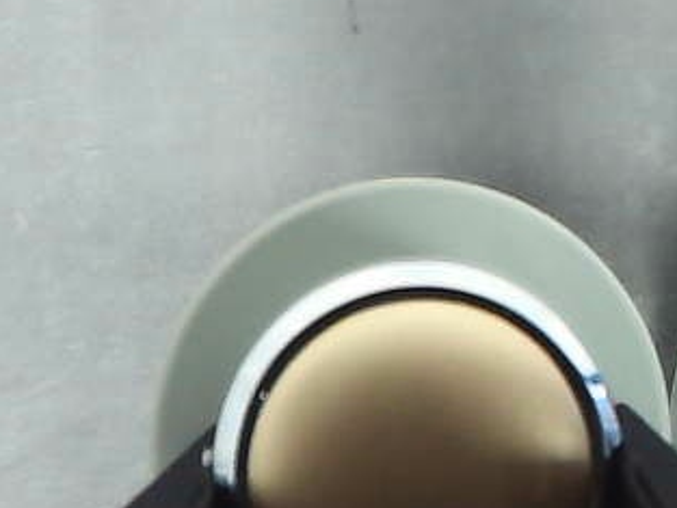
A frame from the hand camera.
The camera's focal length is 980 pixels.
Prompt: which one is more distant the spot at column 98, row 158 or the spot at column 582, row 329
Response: the spot at column 98, row 158

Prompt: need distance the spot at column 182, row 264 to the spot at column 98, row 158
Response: 0.056 m

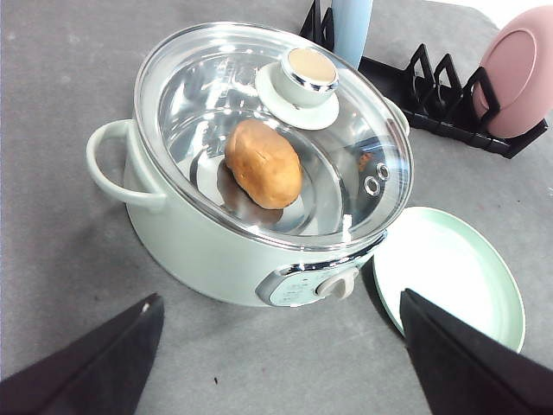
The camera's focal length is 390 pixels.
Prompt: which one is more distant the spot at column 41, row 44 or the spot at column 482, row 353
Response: the spot at column 41, row 44

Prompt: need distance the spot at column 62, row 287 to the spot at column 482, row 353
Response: 0.342 m

